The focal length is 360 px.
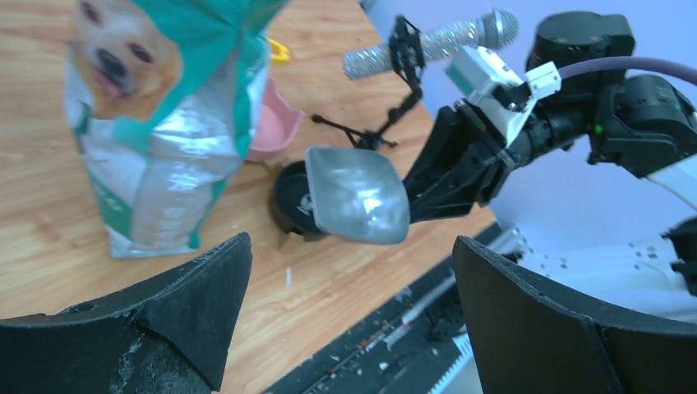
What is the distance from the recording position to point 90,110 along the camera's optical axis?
0.949ft

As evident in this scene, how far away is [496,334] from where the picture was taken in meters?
0.104

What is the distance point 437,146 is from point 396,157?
17.39 inches

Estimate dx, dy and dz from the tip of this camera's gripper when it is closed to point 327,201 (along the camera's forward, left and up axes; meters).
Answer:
(0.105, 0.018, 0.017)

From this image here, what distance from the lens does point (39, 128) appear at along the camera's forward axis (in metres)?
0.433

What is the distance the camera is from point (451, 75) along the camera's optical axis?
0.264m

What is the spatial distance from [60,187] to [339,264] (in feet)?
1.255

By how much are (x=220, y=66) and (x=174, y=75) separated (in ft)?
0.136

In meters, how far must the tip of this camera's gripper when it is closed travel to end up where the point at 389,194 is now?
0.143

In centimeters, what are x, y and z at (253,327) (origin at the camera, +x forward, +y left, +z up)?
(46.6, 13.4, -16.8)

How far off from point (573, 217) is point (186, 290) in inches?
34.67

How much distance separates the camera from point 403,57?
0.470 metres

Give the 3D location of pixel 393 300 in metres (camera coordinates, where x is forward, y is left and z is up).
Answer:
(0.602, -0.065, -0.169)

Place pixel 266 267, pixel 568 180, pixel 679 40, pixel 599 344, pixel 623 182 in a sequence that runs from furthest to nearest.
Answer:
pixel 568 180, pixel 623 182, pixel 679 40, pixel 266 267, pixel 599 344

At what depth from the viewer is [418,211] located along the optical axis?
33.9 centimetres

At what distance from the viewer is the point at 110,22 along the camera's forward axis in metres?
0.223

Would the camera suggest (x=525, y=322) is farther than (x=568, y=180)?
No

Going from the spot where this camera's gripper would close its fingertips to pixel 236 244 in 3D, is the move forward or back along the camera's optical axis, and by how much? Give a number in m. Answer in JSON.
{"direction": "back", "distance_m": 0.020}

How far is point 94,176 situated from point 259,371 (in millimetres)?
295

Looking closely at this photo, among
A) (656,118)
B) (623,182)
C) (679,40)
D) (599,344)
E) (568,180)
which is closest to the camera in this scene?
(599,344)

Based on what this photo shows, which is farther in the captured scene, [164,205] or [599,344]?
[164,205]

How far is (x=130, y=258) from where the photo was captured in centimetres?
42.3

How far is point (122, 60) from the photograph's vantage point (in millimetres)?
244

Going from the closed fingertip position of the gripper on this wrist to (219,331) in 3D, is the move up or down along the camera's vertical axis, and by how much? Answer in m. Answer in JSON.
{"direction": "down", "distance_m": 0.025}

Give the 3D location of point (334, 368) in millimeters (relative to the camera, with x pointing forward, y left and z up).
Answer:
(499, 29, -237)

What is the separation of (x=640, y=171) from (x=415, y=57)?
0.287 meters

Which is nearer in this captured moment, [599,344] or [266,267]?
[599,344]
